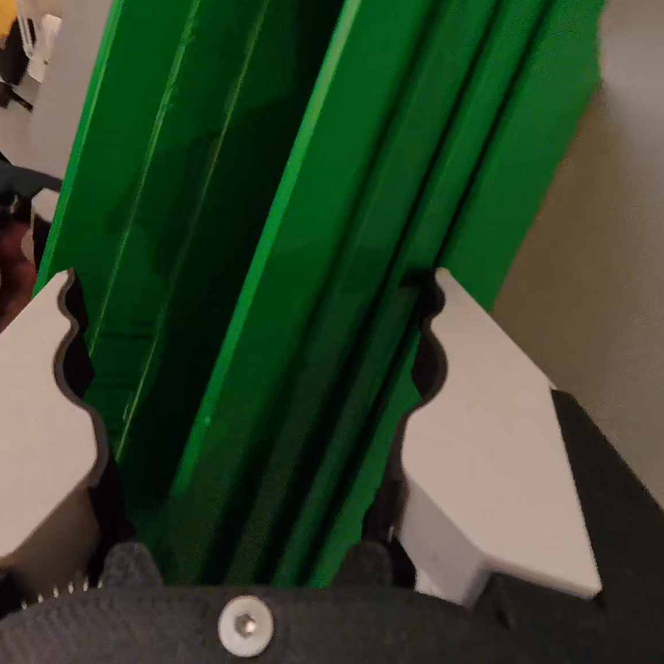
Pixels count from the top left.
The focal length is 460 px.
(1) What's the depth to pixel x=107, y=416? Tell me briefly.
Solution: In camera coordinates, pixel x=107, y=416 has a depth of 6.8 inches.
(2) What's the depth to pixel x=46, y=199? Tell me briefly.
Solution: In camera coordinates, pixel x=46, y=199 has a depth of 7.8 inches.
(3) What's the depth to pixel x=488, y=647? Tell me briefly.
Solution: In camera coordinates, pixel x=488, y=647 has a depth of 2.1 inches.
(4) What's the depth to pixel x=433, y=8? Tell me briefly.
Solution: In camera coordinates, pixel x=433, y=8 has a depth of 4.1 inches.
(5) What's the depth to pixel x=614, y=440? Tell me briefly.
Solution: In camera coordinates, pixel x=614, y=440 has a depth of 8.6 inches.
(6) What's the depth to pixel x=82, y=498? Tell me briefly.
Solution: In camera coordinates, pixel x=82, y=498 has a depth of 2.5 inches.
